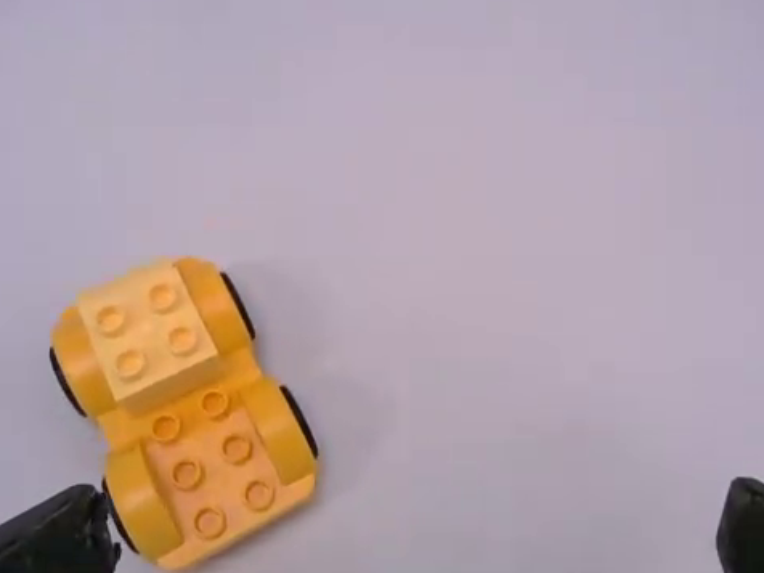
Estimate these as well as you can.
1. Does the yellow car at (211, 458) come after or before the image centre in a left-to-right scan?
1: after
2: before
2: before
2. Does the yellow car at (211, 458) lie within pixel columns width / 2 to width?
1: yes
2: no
2: no
